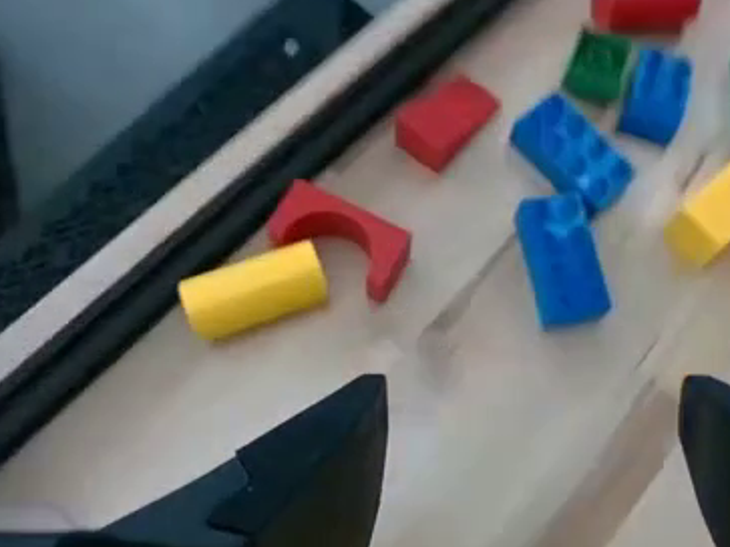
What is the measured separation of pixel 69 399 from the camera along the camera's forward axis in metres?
0.310

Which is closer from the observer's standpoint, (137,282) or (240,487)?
(240,487)

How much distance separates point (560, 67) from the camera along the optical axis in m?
0.368

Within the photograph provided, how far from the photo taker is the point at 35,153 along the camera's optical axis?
1338 millimetres

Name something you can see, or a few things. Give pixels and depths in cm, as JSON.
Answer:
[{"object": "yellow cylinder", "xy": [252, 288], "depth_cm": 30.0}, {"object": "blocks", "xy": [576, 151], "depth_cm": 32.9}, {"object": "red arch", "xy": [340, 232], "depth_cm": 32.6}]

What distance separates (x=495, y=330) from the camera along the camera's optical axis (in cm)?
31.9

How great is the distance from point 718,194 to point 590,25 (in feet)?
0.449

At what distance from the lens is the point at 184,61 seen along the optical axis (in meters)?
1.402

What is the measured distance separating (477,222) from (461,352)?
0.070 m

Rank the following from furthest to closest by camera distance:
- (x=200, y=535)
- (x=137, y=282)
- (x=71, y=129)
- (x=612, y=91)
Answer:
(x=71, y=129)
(x=612, y=91)
(x=137, y=282)
(x=200, y=535)

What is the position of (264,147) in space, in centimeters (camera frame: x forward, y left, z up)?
(33.5, 4.8, 6.2)

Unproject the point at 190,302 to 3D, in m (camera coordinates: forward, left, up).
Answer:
(0.297, 0.074, -0.013)

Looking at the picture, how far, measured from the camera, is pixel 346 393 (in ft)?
0.318

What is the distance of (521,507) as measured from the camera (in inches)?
11.43

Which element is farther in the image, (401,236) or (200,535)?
(401,236)

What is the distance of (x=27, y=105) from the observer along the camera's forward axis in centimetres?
137.2

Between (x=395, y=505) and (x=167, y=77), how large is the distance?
4.157 ft

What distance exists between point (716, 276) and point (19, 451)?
13.56 inches
